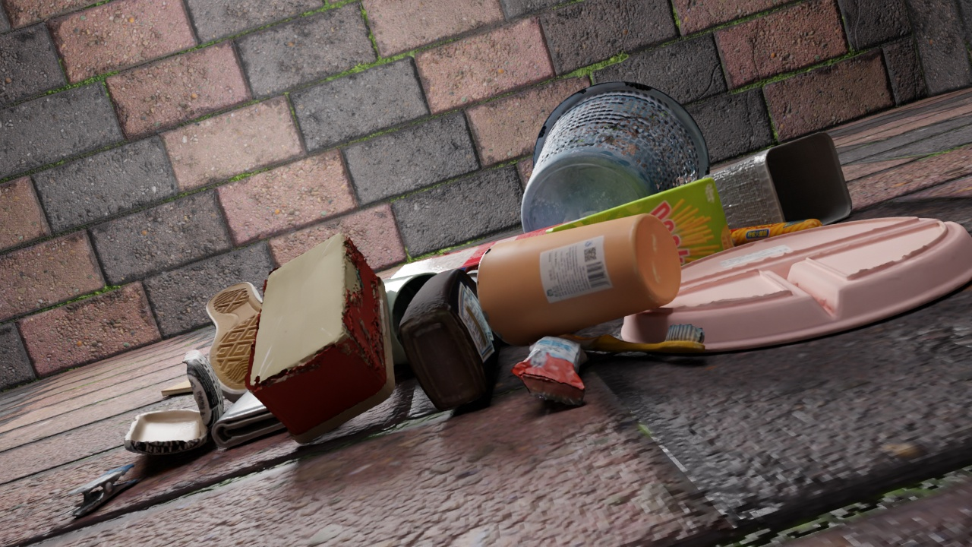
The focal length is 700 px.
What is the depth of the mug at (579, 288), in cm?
47.1
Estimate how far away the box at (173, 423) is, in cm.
60.8
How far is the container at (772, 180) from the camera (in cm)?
73.3
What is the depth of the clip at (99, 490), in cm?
50.7
